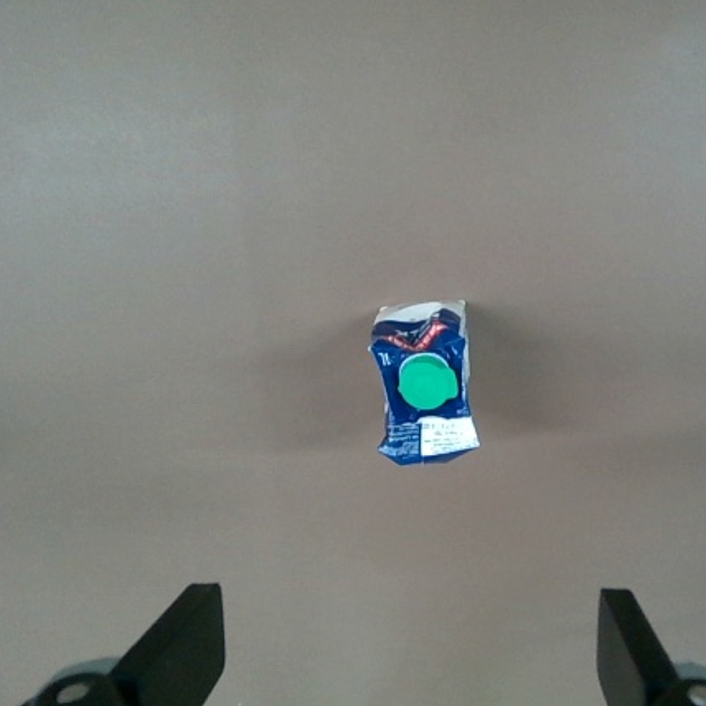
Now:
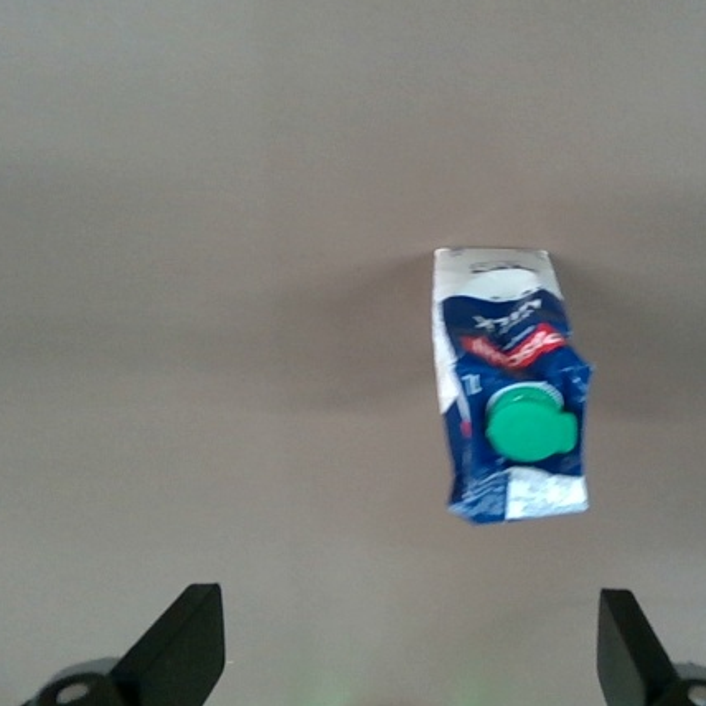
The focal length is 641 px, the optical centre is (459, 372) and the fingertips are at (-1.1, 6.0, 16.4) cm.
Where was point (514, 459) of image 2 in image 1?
[419, 410]
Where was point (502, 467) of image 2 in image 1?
[414, 420]
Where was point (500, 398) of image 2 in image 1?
[404, 366]
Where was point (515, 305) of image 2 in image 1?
[425, 322]
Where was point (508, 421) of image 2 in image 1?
[410, 379]
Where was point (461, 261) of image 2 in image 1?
[393, 309]
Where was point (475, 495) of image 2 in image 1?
[396, 437]
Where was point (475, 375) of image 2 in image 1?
[386, 352]
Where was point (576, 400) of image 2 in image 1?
[456, 362]
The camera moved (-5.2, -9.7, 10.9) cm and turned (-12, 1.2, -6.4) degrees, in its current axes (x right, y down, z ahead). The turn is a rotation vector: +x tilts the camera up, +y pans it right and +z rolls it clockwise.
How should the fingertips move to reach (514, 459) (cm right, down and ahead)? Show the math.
In image 1: (419, 410)
Lens distortion: small
Corrected for the turn = (419, 410) rotated by (12, -1.2, 6.4) degrees = (409, 270)
Disparity in y = 270 - 459 = -189 px
Pixels from centre = 270 - 372 = -102 px
Depth = (focal length * move down - pixels from centre * move ahead) / disparity = (641 * (-9.7) - (-102) * 10.9) / (-189) = (-6217.7 - (-1111.8)) / (-189) = -5105.9 / (-189) = 27.0 cm
Right of the camera = (x - centre x) * depth / focal length = (514 - 459) * 27.0 / 641 = 2.3 cm
Down from the camera = (y - centre y) * depth / focal length = (459 - 372) * 27.0 / 641 = 3.7 cm
Offset = (right, down, depth) - fingertips = (2.3, 3.7, 27.0) - (-1.1, 6.0, 16.4) = (3.4, -2.3, 10.6) cm
Between the fingers? no
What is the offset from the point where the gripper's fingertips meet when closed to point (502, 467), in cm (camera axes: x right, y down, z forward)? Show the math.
In image 1: (414, 420)
Lens distortion: small
Corrected for the turn = (414, 420) rotated by (12, -1.2, 6.4) degrees = (403, 279)
Disparity in y = 279 - 467 = -188 px
Pixels from centre = 279 - 372 = -93 px
Depth = (focal length * move down - pixels from centre * move ahead) / disparity = (641 * (-9.7) - (-93) * 10.9) / (-188) = (-6217.7 - (-1013.7)) / (-188) = -5204 / (-188) = 27.7 cm
Right of the camera = (x - centre x) * depth / focal length = (502 - 459) * 27.7 / 641 = 1.9 cm
Down from the camera = (y - centre y) * depth / focal length = (467 - 372) * 27.7 / 641 = 4.1 cm
Offset = (right, down, depth) - fingertips = (1.9, 4.1, 27.7) - (-1.1, 6.0, 16.4) = (3.0, -1.9, 11.3) cm
Between the fingers? no
